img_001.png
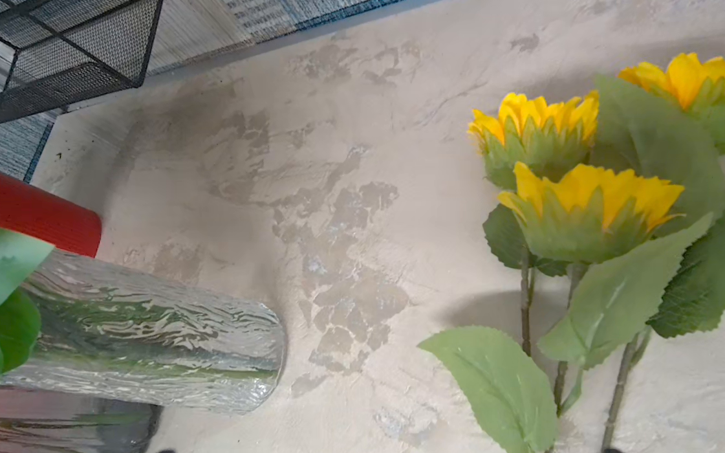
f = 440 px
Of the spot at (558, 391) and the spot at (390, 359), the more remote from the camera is the spot at (390, 359).
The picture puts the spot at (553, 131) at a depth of 9.7 inches.
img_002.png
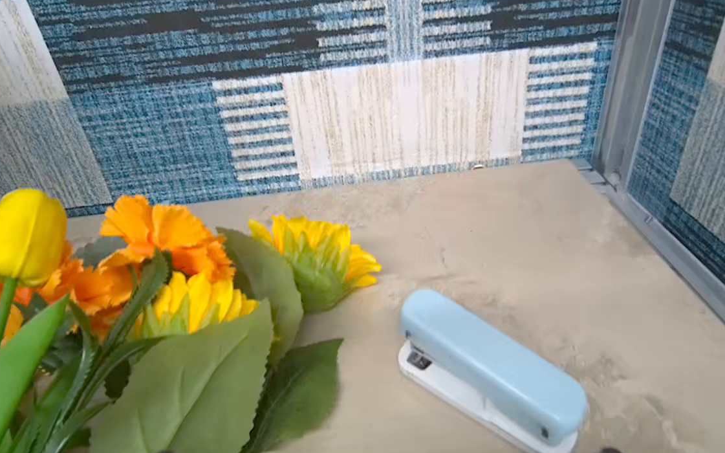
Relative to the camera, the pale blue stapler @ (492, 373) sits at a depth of 8.6 inches.
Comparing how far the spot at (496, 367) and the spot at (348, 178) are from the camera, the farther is the spot at (348, 178).
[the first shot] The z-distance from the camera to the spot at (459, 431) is 10.6 inches.
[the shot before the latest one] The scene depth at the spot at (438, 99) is 14.5 inches.
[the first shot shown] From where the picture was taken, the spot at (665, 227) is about 8.5 inches away.
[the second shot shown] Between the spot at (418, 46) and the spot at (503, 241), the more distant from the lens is the spot at (418, 46).
